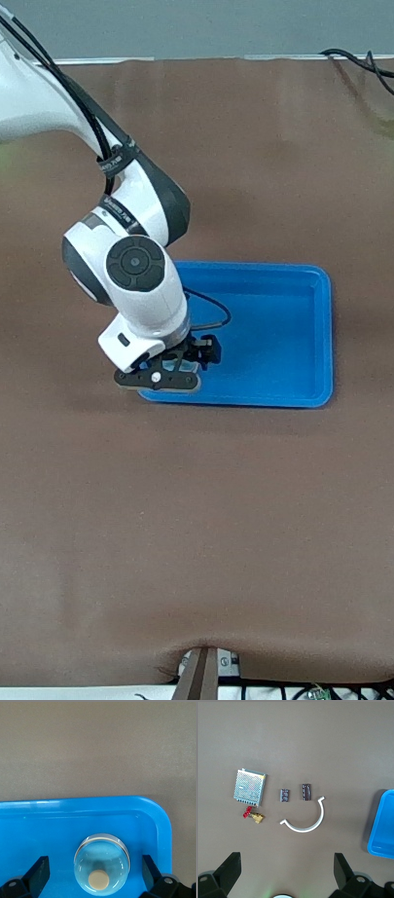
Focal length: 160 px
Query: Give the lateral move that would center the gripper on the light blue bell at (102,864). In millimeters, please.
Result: 7 right
